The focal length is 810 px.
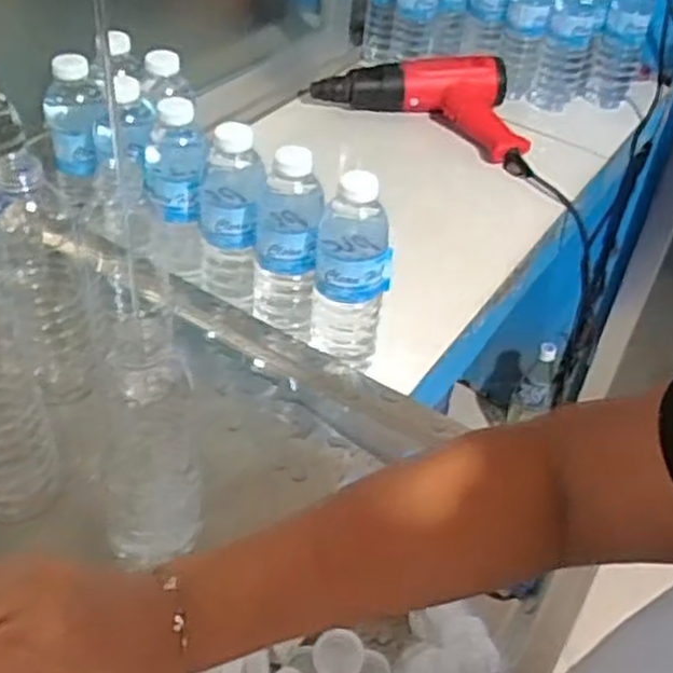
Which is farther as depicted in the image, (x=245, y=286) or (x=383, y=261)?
(x=245, y=286)

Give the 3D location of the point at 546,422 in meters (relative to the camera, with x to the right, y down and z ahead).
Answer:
(0.108, 0.044, 0.416)

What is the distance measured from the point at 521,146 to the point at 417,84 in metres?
0.165

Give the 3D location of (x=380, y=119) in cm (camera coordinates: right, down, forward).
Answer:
(6.1, -30.2, 111.4)

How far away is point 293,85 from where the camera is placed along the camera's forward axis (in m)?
1.115

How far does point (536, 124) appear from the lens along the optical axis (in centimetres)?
114.1

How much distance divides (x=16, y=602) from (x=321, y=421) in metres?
0.373

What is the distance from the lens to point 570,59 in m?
1.141

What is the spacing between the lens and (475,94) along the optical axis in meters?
1.108

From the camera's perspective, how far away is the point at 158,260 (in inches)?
30.25

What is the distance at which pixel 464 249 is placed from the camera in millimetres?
990

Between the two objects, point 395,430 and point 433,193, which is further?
point 433,193

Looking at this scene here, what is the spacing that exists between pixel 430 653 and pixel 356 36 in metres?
1.095

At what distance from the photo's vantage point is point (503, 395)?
1.807 meters

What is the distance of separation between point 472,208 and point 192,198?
16.40 inches

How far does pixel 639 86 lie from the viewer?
124.8cm

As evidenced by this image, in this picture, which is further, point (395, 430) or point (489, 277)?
point (489, 277)

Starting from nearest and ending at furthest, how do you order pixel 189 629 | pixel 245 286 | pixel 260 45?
pixel 189 629, pixel 245 286, pixel 260 45

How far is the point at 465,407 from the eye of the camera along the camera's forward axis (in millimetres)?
1762

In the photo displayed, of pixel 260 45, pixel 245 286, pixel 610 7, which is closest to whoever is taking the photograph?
pixel 245 286

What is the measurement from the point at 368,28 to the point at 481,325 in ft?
1.857

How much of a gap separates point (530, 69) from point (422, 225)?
0.327 m

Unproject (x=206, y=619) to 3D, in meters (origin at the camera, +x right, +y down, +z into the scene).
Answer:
(-0.058, 0.127, 0.375)
